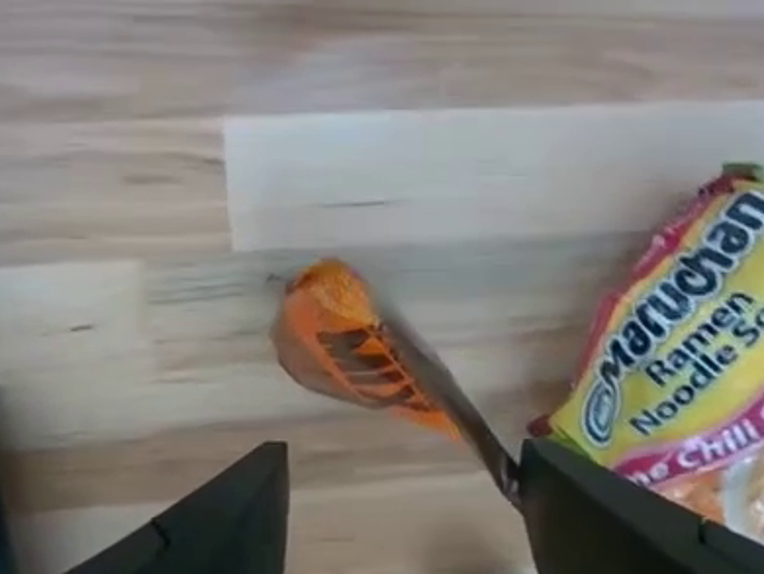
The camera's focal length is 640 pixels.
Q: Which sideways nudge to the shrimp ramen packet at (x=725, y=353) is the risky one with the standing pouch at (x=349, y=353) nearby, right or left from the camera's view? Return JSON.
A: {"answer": "left"}
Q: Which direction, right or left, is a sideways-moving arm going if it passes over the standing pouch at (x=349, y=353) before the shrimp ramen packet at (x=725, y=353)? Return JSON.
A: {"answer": "right"}
